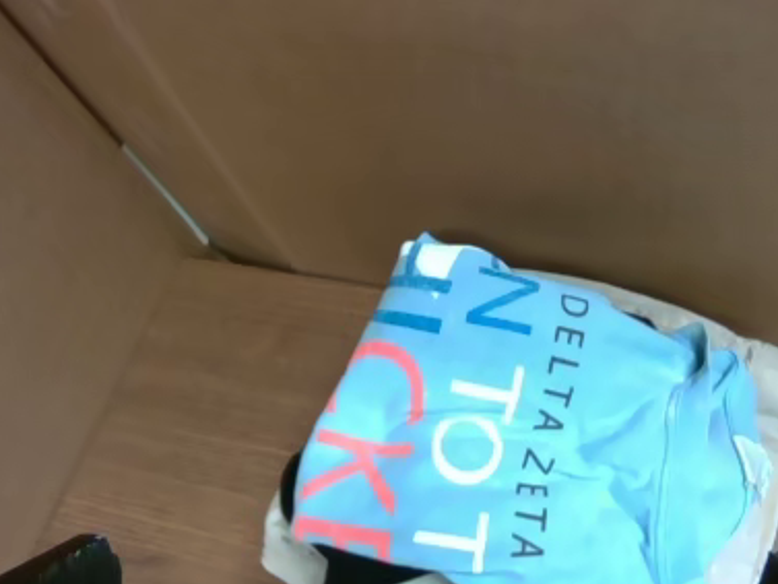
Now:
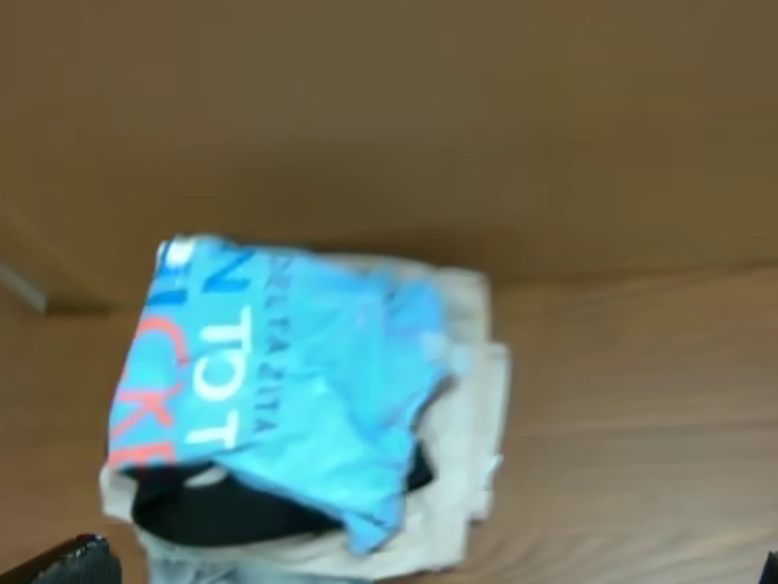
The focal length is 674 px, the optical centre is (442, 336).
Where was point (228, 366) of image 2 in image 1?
[483, 443]
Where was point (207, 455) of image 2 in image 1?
[440, 569]
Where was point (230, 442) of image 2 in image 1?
[477, 564]
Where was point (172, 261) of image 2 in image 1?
[422, 271]
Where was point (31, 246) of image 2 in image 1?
[218, 185]
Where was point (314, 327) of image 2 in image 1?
[607, 409]
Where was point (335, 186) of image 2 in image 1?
[646, 201]
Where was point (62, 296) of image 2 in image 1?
[230, 240]
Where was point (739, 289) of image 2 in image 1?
out of view
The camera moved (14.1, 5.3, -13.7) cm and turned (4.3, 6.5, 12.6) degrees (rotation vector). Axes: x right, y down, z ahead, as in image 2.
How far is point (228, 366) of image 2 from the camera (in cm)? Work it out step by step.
Same point in image 1: (483, 443)
Lens distortion: small
Corrected for the turn = (483, 443) rotated by (-4.3, -6.5, -12.6) degrees = (435, 492)
Shift in x = 435 - 228 = 207 px
Pixels from centre = 435 - 442 = -7 px
Depth = (focal length * move right - pixels from centre * move ahead) / shift = (674 * 14.1 - (-7) * (-13.7)) / 207 = (9503.4 - 95.9) / 207 = 9407.5 / 207 = 45.4 cm
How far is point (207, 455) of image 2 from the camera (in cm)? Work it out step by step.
Same point in image 1: (440, 569)
Lens distortion: small
Corrected for the turn = (440, 569) rotated by (-4.3, -6.5, -12.6) degrees = (421, 631)
Shift in x = 421 - 207 = 214 px
Pixels from centre = 421 - 442 = -21 px
Depth = (focal length * move right - pixels from centre * move ahead) / shift = (674 * 14.1 - (-21) * (-13.7)) / 214 = (9503.4 - 287.7) / 214 = 9215.7 / 214 = 43.1 cm
